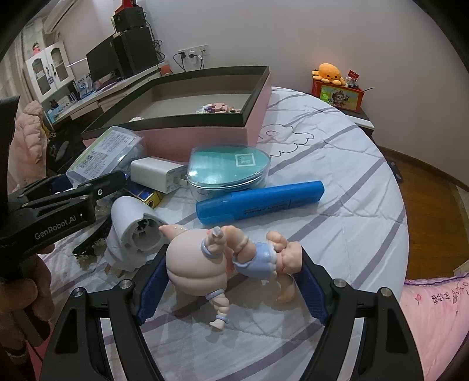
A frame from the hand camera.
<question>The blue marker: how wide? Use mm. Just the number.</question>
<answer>21</answer>
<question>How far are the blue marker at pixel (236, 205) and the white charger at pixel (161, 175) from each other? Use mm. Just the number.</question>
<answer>74</answer>
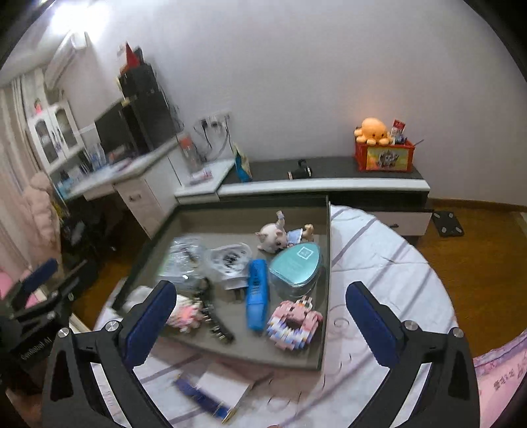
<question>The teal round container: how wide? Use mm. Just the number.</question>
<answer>65</answer>
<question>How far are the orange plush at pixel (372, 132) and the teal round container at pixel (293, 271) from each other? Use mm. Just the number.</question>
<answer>960</answer>
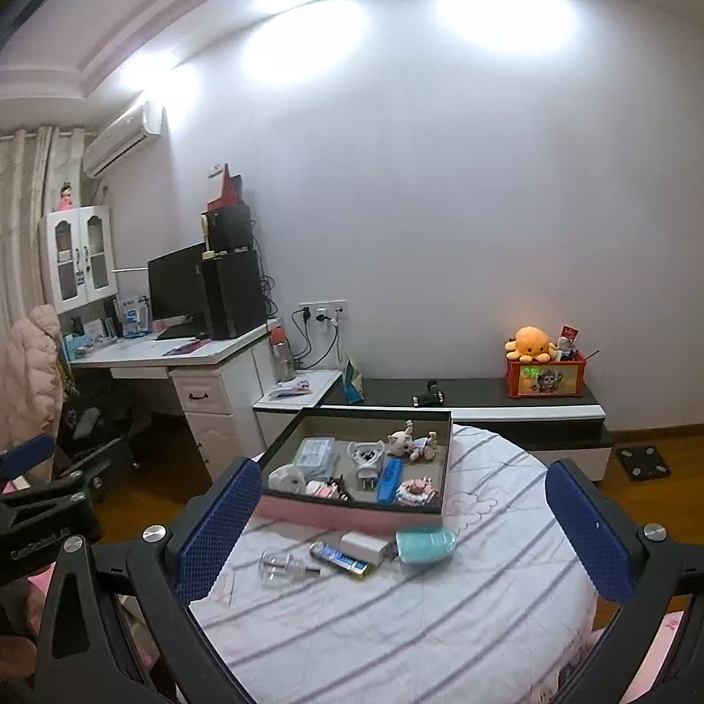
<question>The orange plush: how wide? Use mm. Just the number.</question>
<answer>141</answer>
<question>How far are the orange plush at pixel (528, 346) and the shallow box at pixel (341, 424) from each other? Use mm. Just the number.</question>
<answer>927</answer>
